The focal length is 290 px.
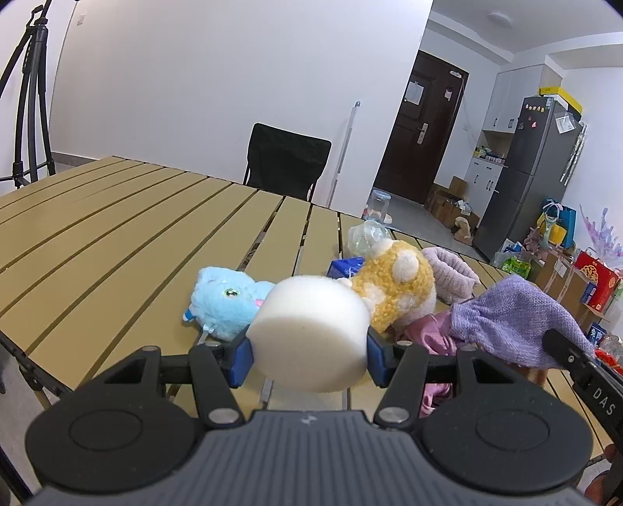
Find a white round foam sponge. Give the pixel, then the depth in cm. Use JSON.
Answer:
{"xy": [312, 331], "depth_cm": 11.5}

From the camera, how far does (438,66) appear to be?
3.124 m

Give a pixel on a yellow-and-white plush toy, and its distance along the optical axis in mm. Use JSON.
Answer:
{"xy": [401, 292], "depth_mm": 220}

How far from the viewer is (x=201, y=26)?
132.2 cm

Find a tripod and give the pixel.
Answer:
(27,97)

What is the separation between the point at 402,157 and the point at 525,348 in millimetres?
4033

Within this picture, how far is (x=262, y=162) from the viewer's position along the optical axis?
1.250 meters

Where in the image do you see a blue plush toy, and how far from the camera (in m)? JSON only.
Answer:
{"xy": [226, 304], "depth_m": 0.205}

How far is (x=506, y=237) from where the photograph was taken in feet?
7.430

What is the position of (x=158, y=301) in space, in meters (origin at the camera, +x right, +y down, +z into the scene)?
(-0.135, 0.036, 0.231)

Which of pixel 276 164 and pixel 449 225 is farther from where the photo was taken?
pixel 449 225

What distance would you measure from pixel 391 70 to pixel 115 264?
175.3 centimetres

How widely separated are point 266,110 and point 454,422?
1816 mm

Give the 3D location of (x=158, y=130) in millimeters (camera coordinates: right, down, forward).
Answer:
(-1044, -887, 1650)

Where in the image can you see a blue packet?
(347, 269)

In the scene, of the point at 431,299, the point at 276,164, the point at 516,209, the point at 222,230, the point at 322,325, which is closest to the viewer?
the point at 322,325

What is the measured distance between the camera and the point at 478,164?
342.4cm

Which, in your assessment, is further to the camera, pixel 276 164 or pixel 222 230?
pixel 276 164

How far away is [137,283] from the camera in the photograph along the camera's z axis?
0.241 metres

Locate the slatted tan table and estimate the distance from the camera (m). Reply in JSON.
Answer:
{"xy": [117, 234], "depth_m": 0.301}

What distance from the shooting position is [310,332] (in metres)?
0.116

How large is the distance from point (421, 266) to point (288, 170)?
113.2 centimetres

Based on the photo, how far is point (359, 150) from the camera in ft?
5.391
